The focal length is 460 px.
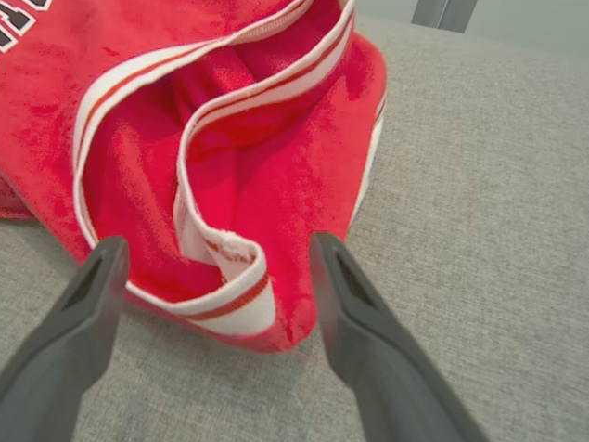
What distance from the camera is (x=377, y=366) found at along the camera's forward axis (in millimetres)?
79

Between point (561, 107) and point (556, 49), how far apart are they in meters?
0.431

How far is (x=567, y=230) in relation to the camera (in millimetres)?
221

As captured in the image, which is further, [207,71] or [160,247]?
[207,71]

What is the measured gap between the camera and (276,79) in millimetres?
153

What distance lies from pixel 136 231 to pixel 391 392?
3.89 inches

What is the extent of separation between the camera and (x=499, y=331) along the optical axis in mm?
180

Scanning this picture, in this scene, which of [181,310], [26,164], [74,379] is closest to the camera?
[74,379]

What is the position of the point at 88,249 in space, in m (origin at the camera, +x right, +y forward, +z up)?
(-0.070, 0.145, -0.010)

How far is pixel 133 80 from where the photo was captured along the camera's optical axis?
6.19 inches

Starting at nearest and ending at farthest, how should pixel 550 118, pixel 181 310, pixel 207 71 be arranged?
1. pixel 181 310
2. pixel 207 71
3. pixel 550 118

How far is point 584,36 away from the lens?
0.641 metres

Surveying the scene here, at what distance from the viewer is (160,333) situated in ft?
0.512

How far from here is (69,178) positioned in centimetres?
15.3

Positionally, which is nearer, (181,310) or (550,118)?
(181,310)

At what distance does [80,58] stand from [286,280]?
12.5 cm

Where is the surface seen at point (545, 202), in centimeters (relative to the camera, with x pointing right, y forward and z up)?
(11.2, 23.2, 0.8)

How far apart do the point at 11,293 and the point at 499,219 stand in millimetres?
206

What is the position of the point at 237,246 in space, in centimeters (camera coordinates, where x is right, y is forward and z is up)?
(-1.5, 12.0, -0.7)

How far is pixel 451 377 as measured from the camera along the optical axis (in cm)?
16.6

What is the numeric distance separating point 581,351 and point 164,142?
16.6cm

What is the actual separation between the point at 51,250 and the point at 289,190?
9.8 cm
